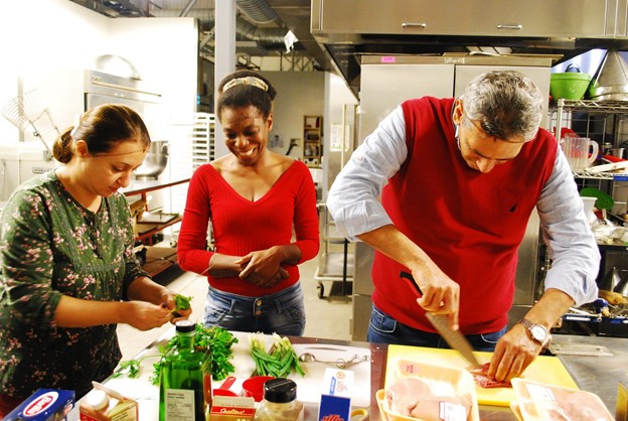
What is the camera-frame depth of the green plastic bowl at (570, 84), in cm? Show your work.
Edge pixels: (550, 83), (589, 83)
Real size parallel to the image plane ≈ 24.6 cm
Size in the image = 589 − 550 = 39 px
Focal length ≈ 500 px
Distance from the camera = focal length × real size / size in the image = 500 × 24.6 / 39 = 315.4 cm
